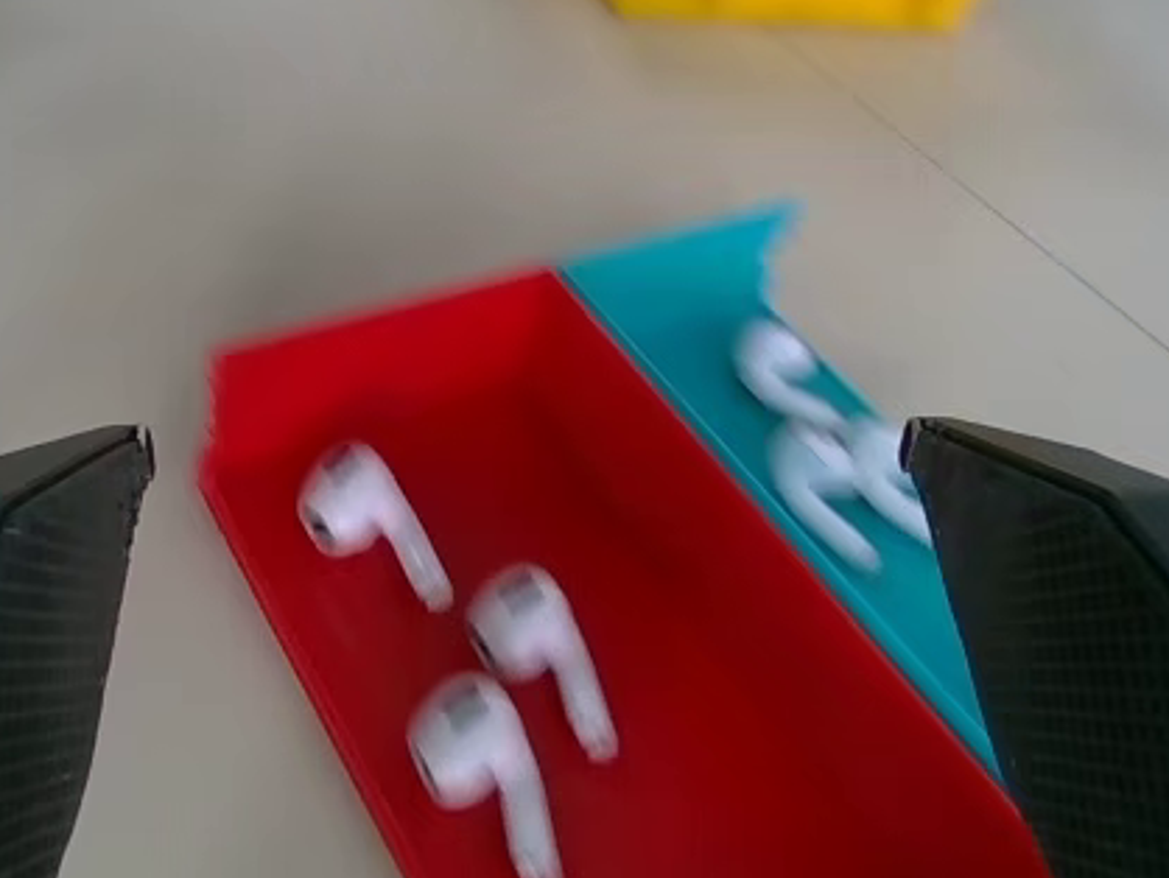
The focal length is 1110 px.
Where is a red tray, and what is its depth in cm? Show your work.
Pixel: (778, 747)
Edge pixels: (381, 827), (823, 591)
Span in pixels = √((823 - 381)² + (827 - 591)²) = 501 px
Real span ≈ 9.5 cm
Distance from the camera = focal length · real span / span in pixels = 1110 · 9.5 / 501 = 21.0 cm
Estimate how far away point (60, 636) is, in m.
0.08
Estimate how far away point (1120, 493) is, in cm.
7.5
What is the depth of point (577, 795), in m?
0.21
